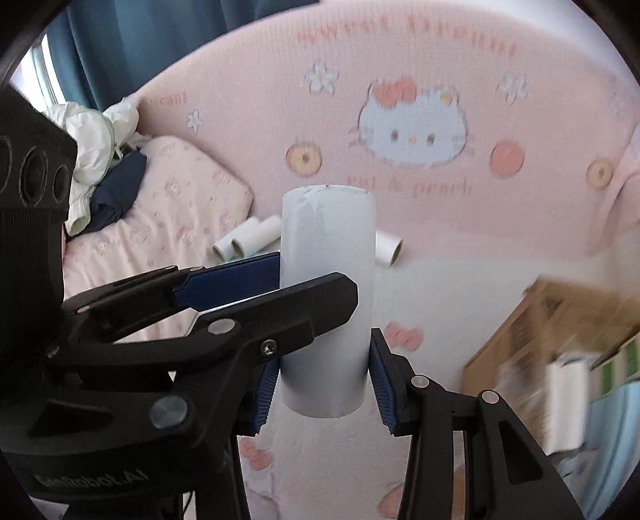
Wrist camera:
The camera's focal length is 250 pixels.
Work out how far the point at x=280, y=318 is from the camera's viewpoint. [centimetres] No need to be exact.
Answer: 7
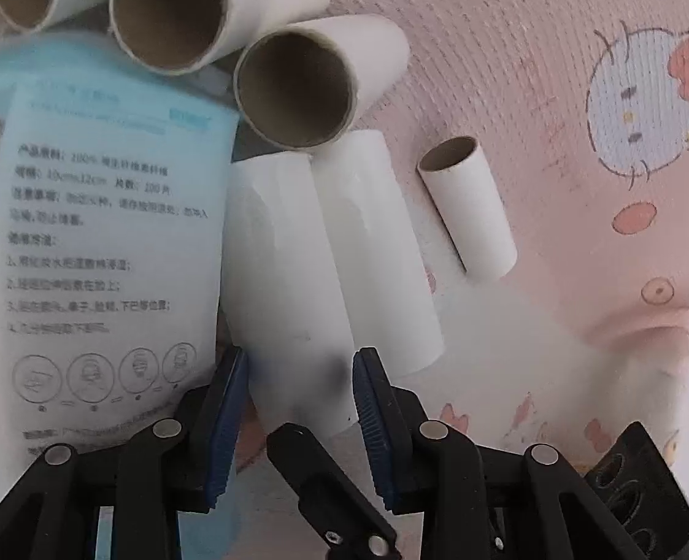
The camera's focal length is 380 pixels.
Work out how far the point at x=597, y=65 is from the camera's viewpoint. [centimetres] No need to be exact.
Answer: 19
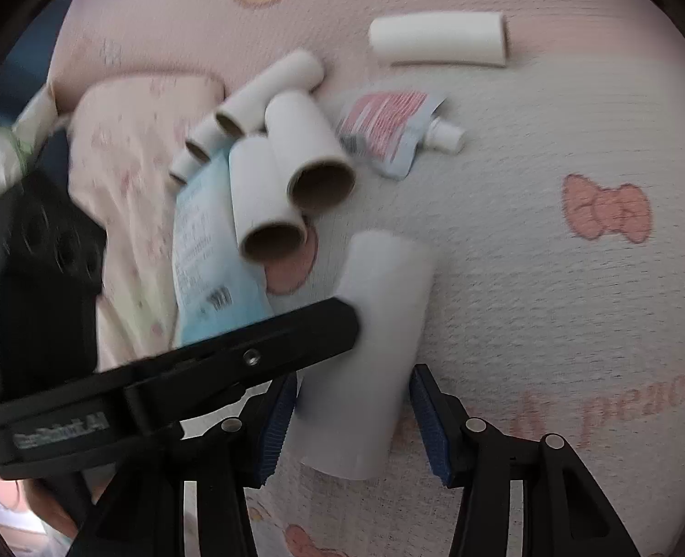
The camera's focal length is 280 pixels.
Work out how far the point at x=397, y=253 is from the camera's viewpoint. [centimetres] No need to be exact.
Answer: 10
